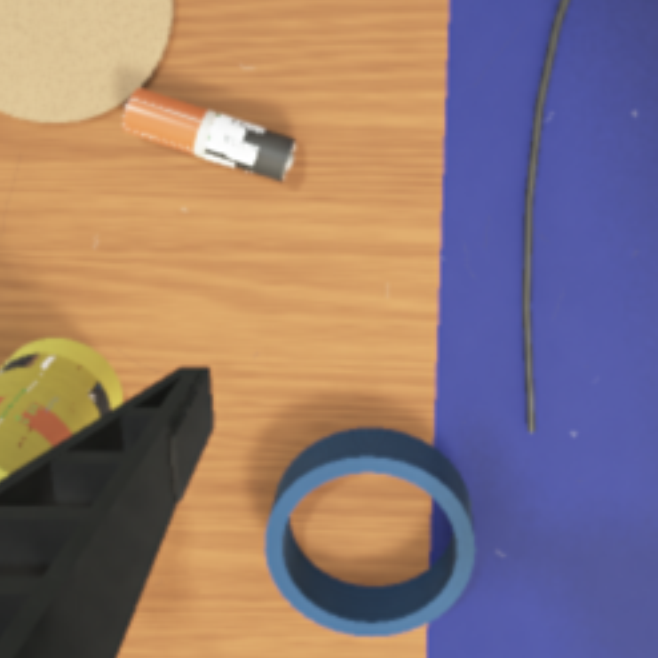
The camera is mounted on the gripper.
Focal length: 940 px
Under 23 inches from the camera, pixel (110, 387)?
Yes.
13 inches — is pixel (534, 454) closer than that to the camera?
No.
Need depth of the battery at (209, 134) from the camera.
14.2 inches.
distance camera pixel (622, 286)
15.3 inches.
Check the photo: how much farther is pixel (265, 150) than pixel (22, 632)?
9.9 inches.
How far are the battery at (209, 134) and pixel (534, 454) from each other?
7.9 inches.
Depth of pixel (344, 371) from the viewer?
16.4 inches.
